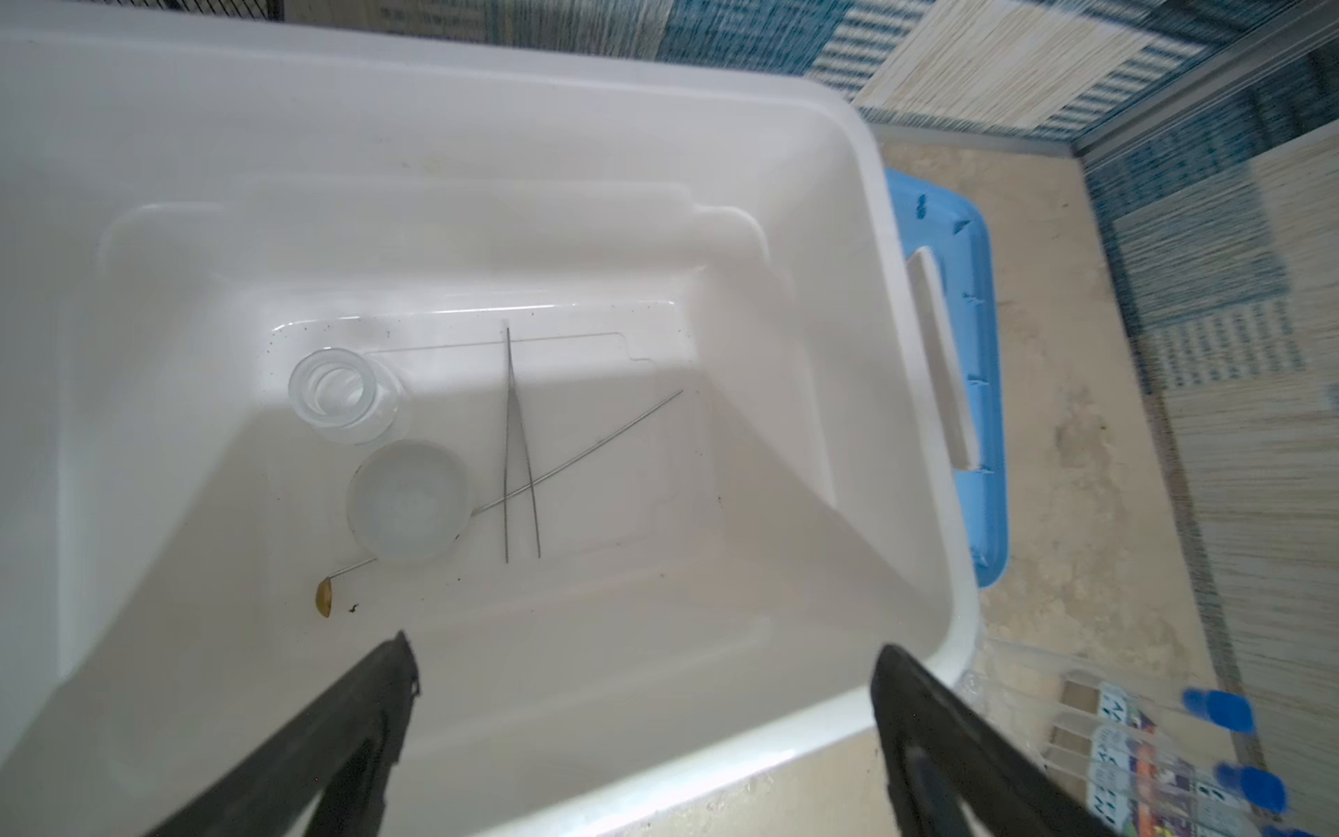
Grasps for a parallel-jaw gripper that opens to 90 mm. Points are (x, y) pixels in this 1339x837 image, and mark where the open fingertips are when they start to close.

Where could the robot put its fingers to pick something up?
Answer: [[309, 453], [391, 351]]

